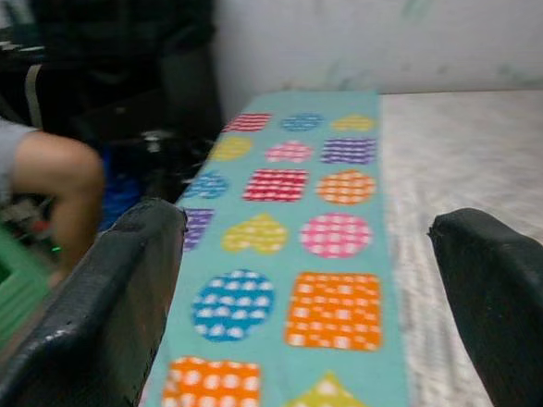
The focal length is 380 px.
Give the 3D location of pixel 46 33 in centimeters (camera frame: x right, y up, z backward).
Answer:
(-61.4, 46.5, -102.9)

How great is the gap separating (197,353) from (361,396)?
0.225m

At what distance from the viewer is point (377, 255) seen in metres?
0.628

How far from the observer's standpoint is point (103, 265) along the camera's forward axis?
0.211 feet

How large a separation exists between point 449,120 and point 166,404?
3.143 ft

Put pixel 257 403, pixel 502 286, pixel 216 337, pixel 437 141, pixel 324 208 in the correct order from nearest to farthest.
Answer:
1. pixel 502 286
2. pixel 257 403
3. pixel 216 337
4. pixel 324 208
5. pixel 437 141

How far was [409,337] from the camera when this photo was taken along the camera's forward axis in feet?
1.645

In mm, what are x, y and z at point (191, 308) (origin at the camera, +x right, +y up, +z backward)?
(-124, -165, -586)

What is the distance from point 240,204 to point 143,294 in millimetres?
733

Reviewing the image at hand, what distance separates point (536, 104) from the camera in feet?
3.383

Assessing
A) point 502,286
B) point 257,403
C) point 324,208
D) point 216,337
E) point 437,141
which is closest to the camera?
point 502,286

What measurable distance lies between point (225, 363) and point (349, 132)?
0.709m

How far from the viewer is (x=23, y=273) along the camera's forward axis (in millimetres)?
981

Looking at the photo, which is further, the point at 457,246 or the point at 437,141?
the point at 437,141

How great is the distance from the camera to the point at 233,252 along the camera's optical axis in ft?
2.231

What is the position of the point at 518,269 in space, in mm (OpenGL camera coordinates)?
(46, -12, -67)

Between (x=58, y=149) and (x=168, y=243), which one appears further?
(x=58, y=149)

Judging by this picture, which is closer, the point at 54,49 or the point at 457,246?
the point at 457,246

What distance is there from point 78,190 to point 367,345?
0.719 metres

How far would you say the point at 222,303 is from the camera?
0.587 meters

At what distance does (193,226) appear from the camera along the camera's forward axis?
0.763 metres

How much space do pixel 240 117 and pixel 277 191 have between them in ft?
1.482

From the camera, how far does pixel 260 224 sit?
2.420 feet
